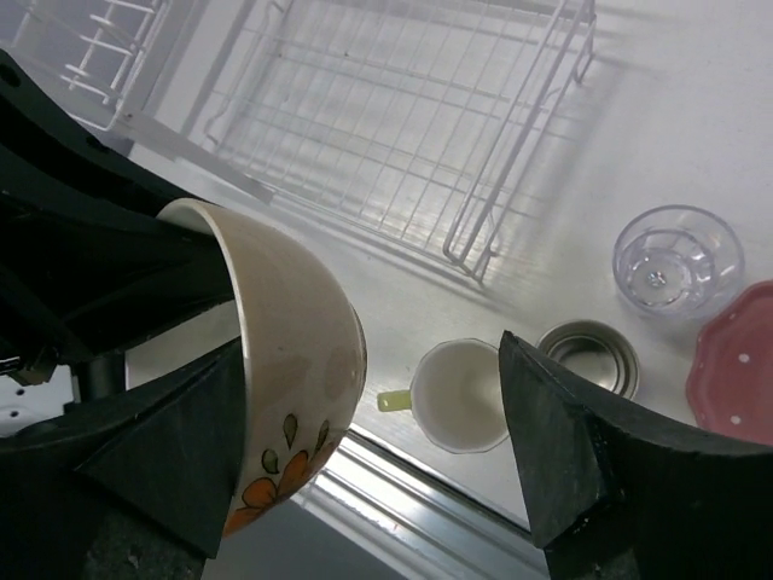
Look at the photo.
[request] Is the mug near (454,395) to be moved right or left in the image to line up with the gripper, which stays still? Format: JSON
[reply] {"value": "left"}
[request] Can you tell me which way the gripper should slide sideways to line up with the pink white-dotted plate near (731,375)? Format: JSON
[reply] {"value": "right"}
